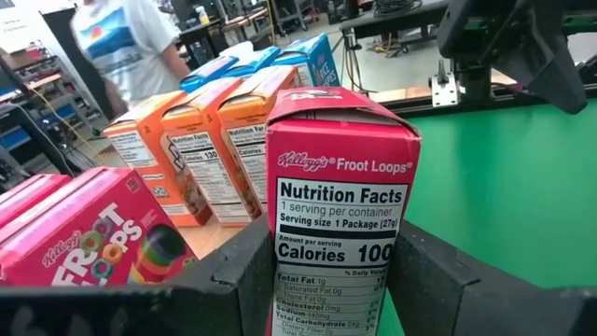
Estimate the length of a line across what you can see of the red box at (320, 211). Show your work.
Real size ≈ 3.8 cm
Edges: (268, 211), (404, 211)
Size in the image = 404 - 268 = 136 px
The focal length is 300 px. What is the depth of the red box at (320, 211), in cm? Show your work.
Distance from the camera = focal length · real size / size in the image = 300 · 3.8 / 136 = 8.4 cm
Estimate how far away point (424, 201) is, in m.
0.455
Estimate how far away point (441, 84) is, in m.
0.712
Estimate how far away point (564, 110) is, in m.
0.196
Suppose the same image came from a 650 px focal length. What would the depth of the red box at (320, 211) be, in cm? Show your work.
Distance from the camera = focal length · real size / size in the image = 650 · 3.8 / 136 = 18.2 cm
